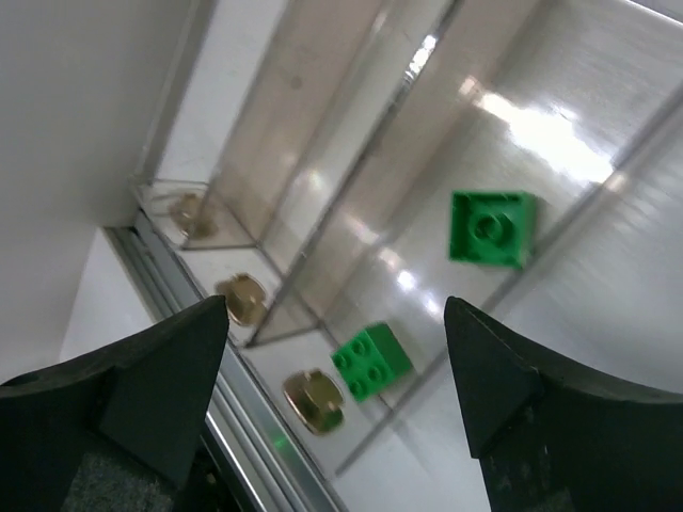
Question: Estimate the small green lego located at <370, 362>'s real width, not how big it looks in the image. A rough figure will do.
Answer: About 0.04 m.

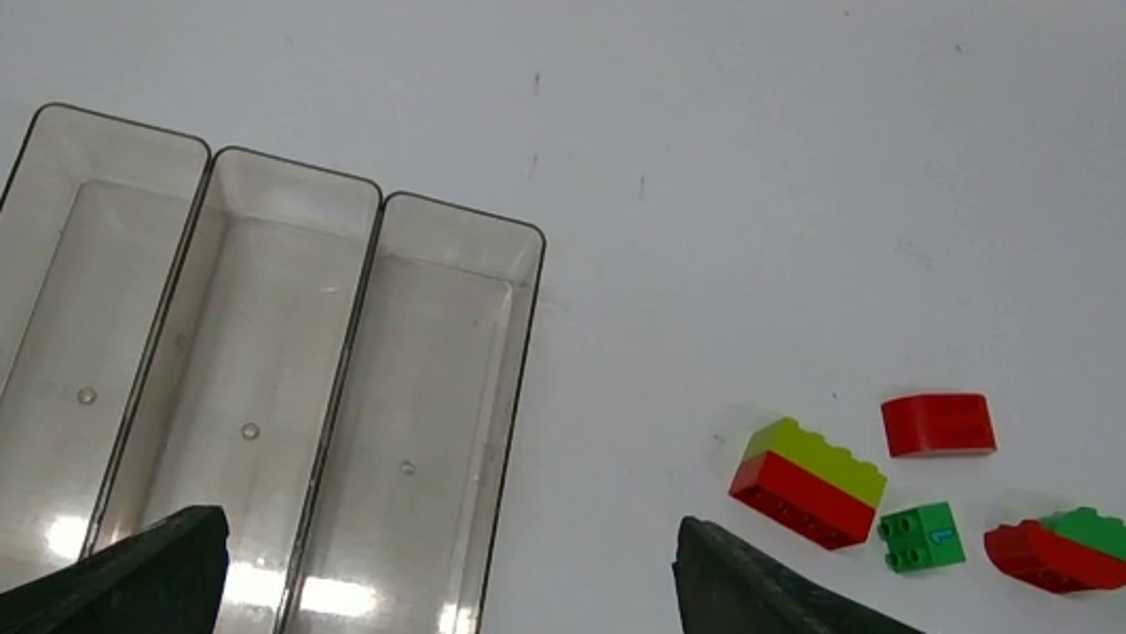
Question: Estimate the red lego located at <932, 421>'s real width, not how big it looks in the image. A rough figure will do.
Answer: About 0.03 m.

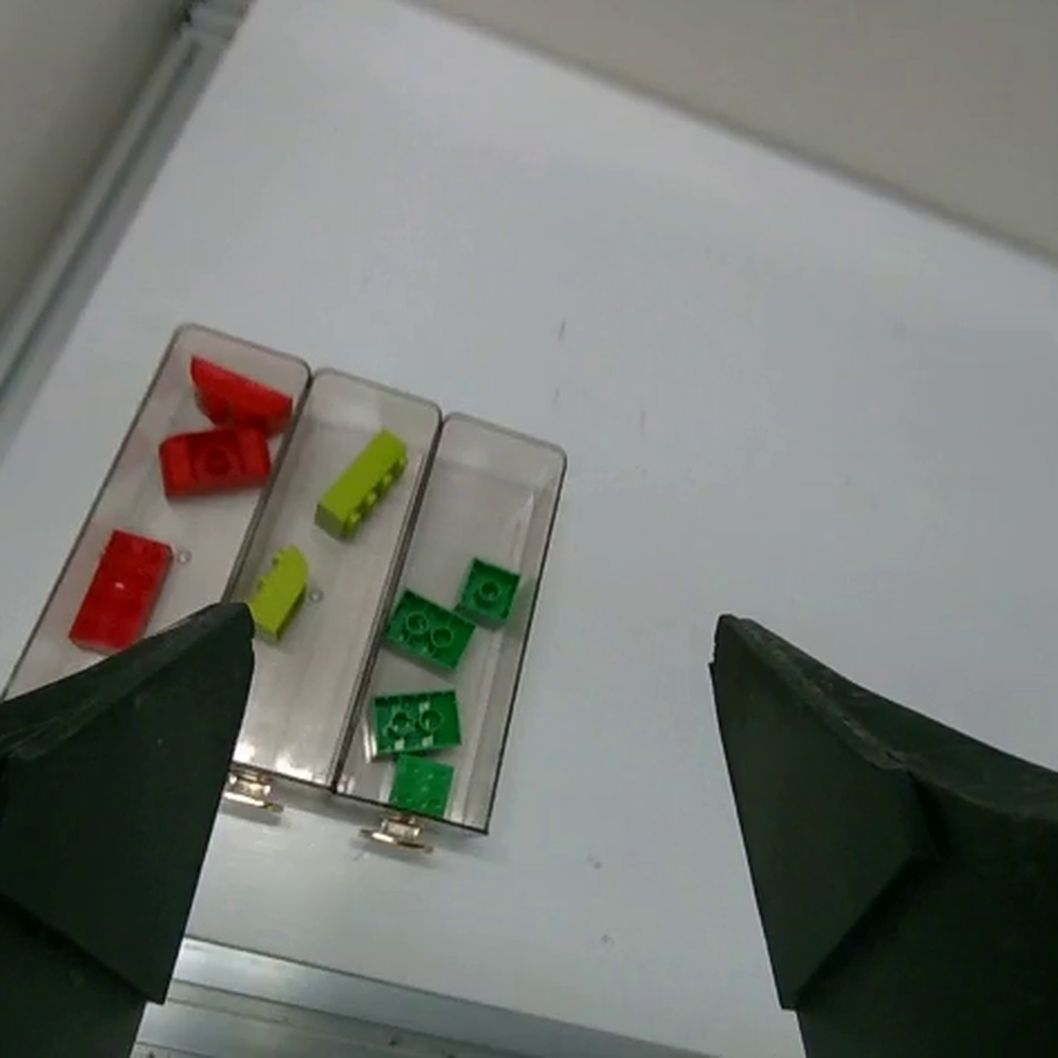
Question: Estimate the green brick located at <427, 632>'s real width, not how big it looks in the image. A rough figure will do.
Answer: About 0.05 m.

